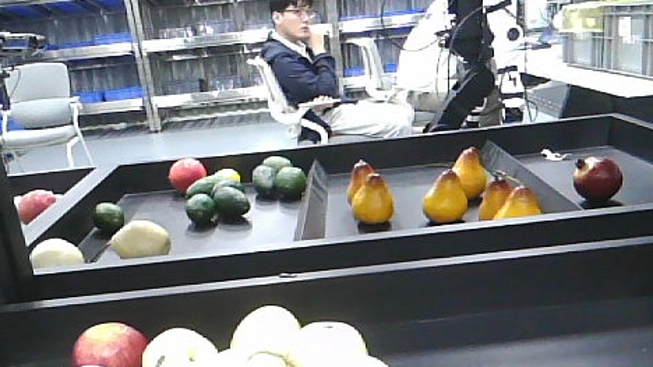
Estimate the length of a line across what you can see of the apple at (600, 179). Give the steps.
True size ≈ 7.9 cm
Opposite edges: (574, 179), (623, 179)
Size in the image = 623 - 574 = 49 px
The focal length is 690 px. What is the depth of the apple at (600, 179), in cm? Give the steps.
Depth = focal length · true size / size in the image = 690 · 7.9 / 49 = 111.2 cm
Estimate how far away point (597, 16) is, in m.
2.39
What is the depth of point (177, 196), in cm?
154.0
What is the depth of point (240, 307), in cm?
82.2
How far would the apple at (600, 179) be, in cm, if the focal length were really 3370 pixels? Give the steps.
Depth = focal length · true size / size in the image = 3370 · 7.9 / 49 = 543.3 cm
